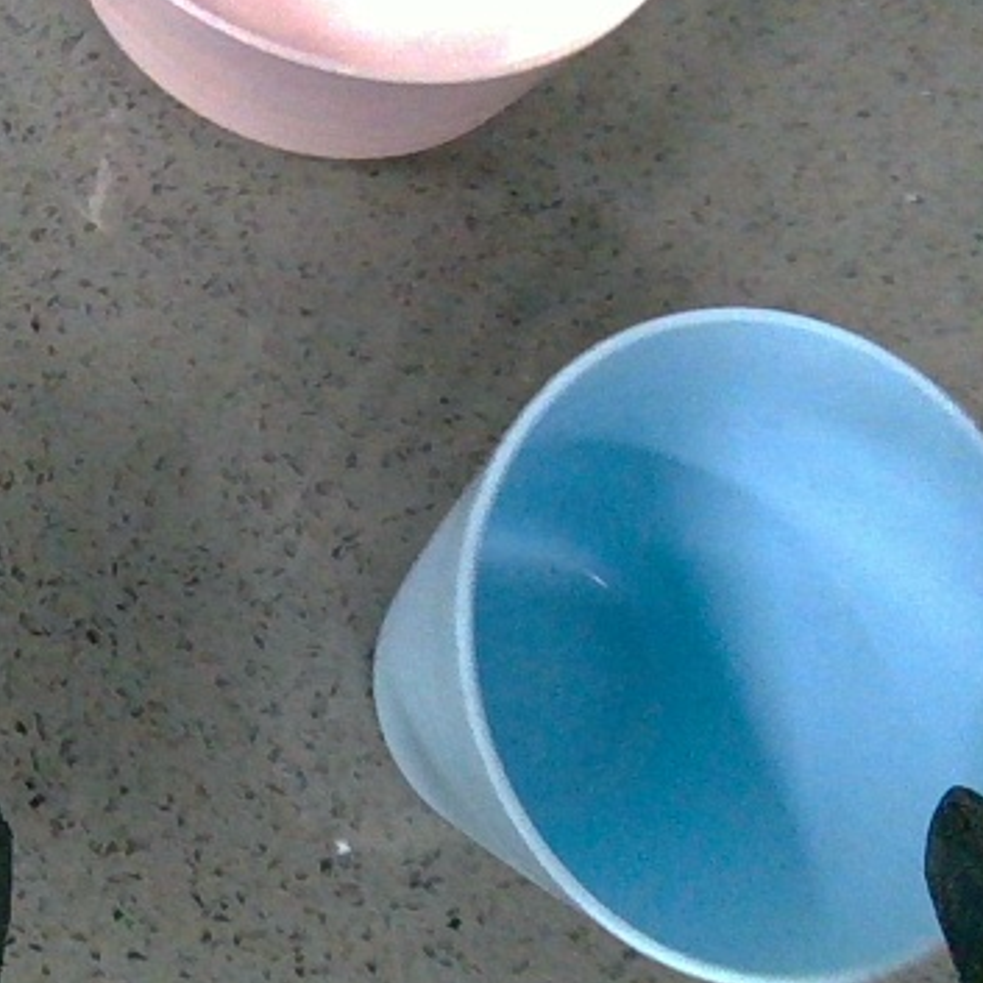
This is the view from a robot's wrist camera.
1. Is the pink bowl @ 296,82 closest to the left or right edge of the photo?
Left.
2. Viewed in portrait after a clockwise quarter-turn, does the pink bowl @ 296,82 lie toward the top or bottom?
Top.
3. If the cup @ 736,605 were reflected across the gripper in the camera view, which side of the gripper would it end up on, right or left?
Left.
